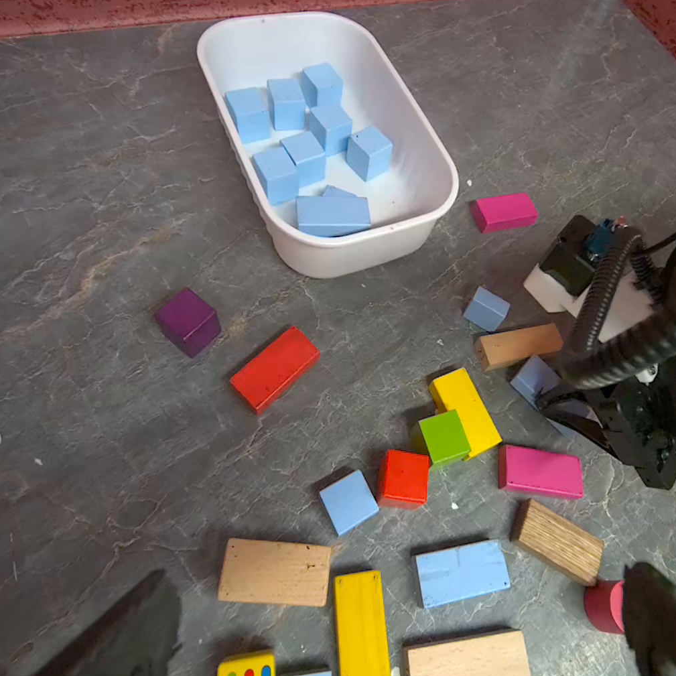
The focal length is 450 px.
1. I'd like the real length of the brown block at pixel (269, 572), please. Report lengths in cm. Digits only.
5.9
